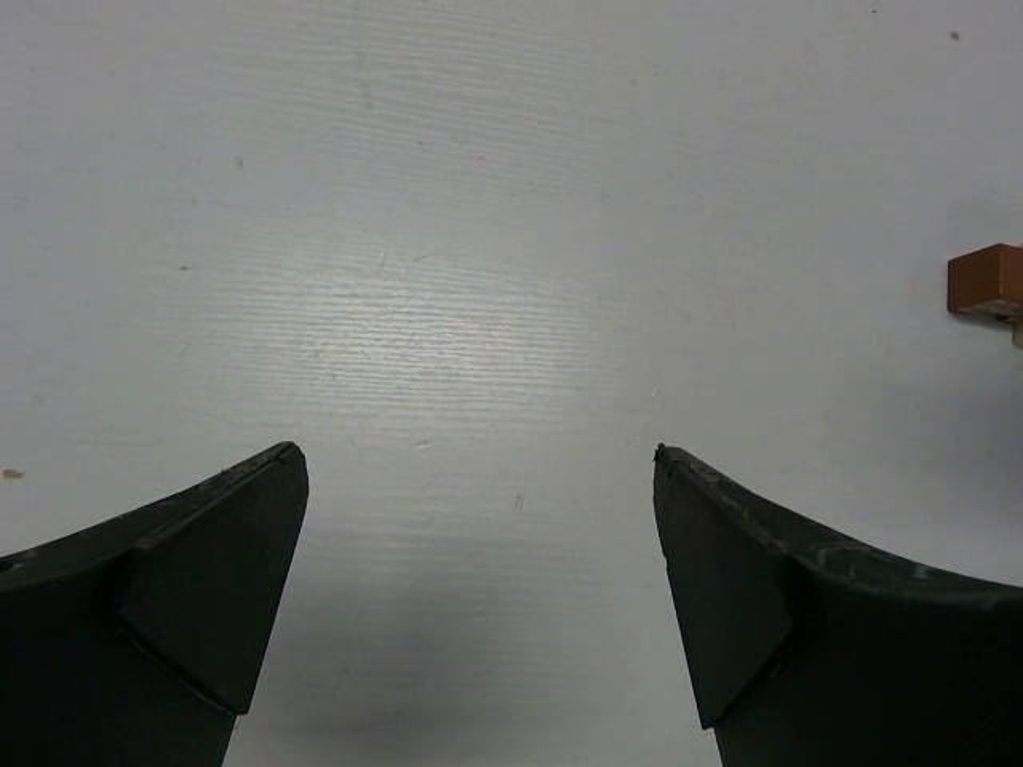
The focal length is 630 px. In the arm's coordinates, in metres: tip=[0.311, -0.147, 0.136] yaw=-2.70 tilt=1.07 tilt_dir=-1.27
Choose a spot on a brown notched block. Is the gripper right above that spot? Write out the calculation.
Brown notched block: pixel (985, 278)
Where the gripper would land: (415, 474)
Offset right in the image: about 0.288 m
Offset up in the image: about 0.103 m
Image right, in the arm's axes = (cos(yaw), sin(yaw)) = (cos(-2.70), sin(-2.70)) = (-0.904, -0.427)
Image up, in the arm's axes = (-sin(yaw), cos(yaw)) = (0.427, -0.904)
Move = offset right * image right + offset up * image up = 0.288 * (-0.904, -0.427) + 0.103 * (0.427, -0.904) = (-0.216, -0.216) m
New position = tip + move = (0.311, -0.147) + (-0.216, -0.216) = (0.095, -0.363) m
Length of the move = sqrt((-0.216)^2 + (-0.216)^2) = 0.305 m
Lined up (within 0.02 m)? 0.305 >= 0.02, so no
